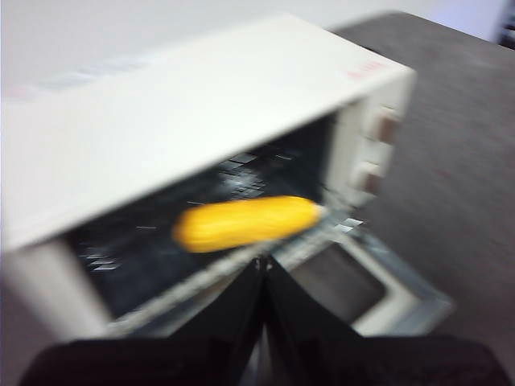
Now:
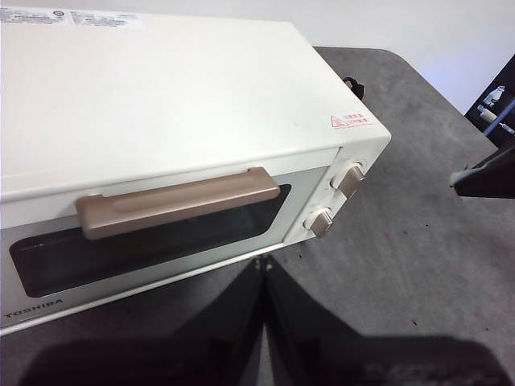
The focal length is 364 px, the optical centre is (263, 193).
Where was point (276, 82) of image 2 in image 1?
[286, 62]
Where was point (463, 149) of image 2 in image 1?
[497, 70]
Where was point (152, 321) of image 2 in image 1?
hidden
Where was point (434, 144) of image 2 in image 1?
[465, 75]
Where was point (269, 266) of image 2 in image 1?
on the gripper
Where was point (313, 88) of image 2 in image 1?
[322, 55]
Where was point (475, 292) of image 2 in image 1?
out of view
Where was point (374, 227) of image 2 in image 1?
[429, 172]
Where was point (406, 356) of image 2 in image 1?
on the gripper
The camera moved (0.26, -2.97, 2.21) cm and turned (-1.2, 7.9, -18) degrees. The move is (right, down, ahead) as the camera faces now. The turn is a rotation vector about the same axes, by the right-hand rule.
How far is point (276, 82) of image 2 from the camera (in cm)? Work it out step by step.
In image 1: (286, 62)
Lens distortion: small
Corrected for the turn = (286, 62) rotated by (1.2, -7.9, 18) degrees = (277, 60)
Disparity in y = 60 - 82 = -22 px
Pixels from centre = 60 - 193 = -133 px
Depth = (focal length · move down - pixels from centre · move ahead) / disparity = (364 · (-2.97) - (-133) · 2.21) / (-22) = (-1081.08 - (-293.93)) / (-22) = -787.15 / (-22) = 35.8 cm
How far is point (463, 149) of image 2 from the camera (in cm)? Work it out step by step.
In image 1: (497, 70)
Lens distortion: small
Corrected for the turn = (497, 70) rotated by (1.2, -7.9, 18) degrees = (458, 137)
Disparity in y = 137 - 149 = -12 px
Pixels from centre = 137 - 193 = -56 px
Depth = (focal length · move down - pixels from centre · move ahead) / disparity = (364 · (-2.97) - (-56) · 2.21) / (-12) = (-1081.08 - (-123.76)) / (-12) = -957.32 / (-12) = 79.8 cm
